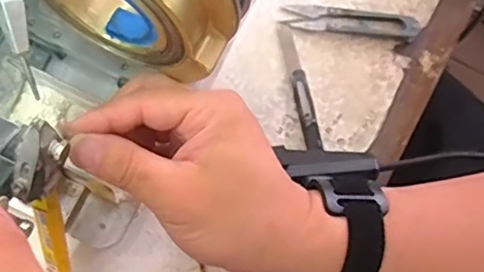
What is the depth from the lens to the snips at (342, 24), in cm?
44.7
